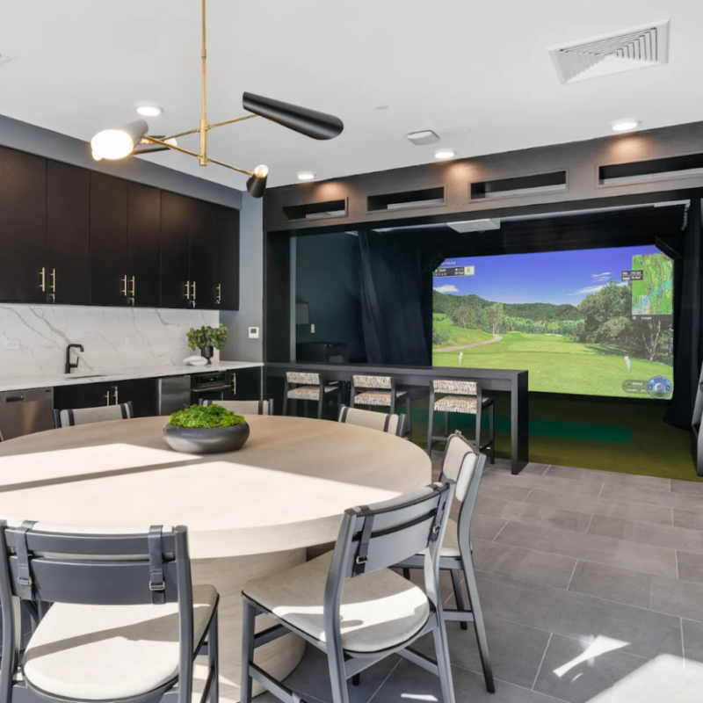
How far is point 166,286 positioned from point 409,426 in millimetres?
2654

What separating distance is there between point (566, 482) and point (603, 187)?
7.69 ft

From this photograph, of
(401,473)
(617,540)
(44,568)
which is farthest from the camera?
(617,540)

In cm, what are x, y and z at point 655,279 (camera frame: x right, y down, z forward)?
(460, -108, 827)

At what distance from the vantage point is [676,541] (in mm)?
3182

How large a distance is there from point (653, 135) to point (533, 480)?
9.11 ft

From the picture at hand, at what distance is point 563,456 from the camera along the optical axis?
17.4 feet

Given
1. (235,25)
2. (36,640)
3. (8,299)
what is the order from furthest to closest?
(8,299) → (235,25) → (36,640)

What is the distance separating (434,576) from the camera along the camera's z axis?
1587 millimetres

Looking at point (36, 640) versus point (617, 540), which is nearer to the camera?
point (36, 640)

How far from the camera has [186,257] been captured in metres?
5.46

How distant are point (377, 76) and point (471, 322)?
670 centimetres

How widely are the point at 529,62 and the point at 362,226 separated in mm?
2619

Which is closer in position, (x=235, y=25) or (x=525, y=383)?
(x=235, y=25)

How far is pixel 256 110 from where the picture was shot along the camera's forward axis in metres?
2.11

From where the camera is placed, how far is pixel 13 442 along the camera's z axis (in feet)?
7.59

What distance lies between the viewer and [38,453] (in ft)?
6.88

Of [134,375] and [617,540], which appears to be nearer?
[617,540]

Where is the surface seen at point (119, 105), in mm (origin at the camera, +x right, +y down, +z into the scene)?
(-1530, -1617, 3604)

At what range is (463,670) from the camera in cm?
201

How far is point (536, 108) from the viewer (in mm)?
3654

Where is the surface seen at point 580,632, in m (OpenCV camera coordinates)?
(0.94, 1.15, 2.25)

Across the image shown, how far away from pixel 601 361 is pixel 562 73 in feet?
21.1
